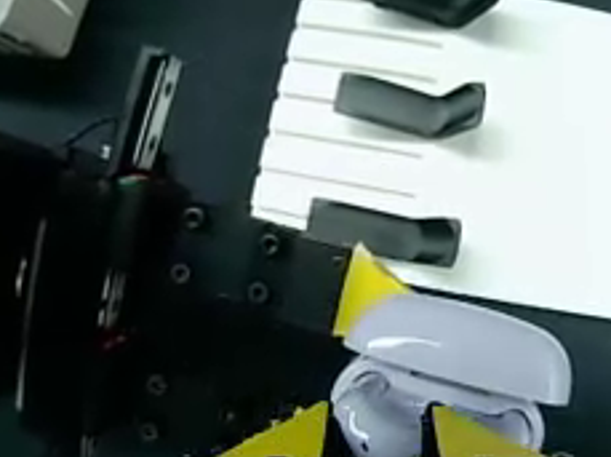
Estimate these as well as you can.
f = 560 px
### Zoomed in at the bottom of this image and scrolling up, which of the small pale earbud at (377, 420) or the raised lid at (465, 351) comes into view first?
the small pale earbud

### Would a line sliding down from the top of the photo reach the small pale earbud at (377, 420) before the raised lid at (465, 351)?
no

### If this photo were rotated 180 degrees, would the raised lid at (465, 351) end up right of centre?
no

